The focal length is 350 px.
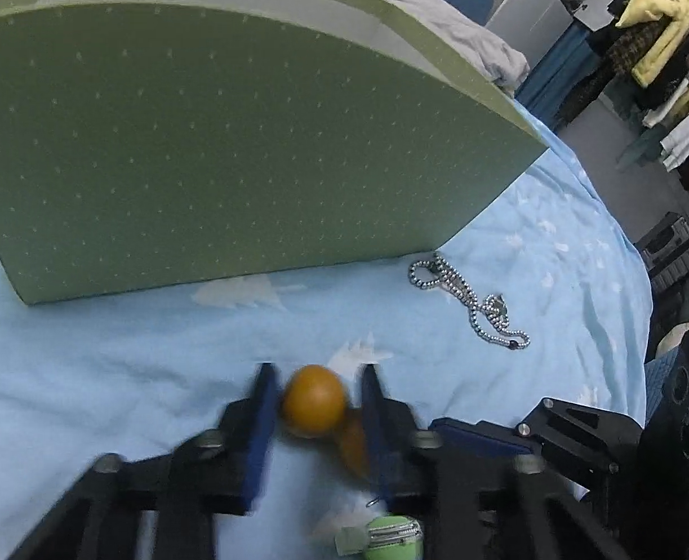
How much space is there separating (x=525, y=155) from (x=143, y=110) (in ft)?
0.56

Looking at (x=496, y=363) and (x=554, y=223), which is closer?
(x=496, y=363)

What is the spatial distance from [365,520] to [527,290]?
228 mm

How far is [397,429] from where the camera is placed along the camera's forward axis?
84 mm

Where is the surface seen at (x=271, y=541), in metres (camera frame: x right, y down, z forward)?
(-0.023, 0.092, 0.095)

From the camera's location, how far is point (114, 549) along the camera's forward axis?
41 millimetres

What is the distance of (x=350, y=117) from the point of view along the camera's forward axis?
9.8 centimetres

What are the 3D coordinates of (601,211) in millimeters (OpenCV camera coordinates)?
(659, -173, 696)

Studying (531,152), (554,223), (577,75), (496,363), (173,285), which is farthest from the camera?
(577,75)

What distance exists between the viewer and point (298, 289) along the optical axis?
0.16 meters

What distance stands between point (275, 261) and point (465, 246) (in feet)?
0.53

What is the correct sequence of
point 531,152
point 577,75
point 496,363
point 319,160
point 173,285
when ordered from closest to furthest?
point 319,160
point 173,285
point 531,152
point 496,363
point 577,75

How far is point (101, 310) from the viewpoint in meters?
0.11

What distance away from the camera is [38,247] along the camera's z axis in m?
0.07

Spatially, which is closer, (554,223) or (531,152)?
(531,152)

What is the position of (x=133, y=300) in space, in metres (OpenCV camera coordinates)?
(-0.082, 0.008, 0.117)

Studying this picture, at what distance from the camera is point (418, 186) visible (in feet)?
0.48

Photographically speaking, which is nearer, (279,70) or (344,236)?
(279,70)

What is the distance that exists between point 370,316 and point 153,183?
0.12 metres

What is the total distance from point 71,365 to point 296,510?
9.7 centimetres

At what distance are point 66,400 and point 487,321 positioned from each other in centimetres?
23.3

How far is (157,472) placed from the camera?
0.06 metres

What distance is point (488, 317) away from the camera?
8.71 inches
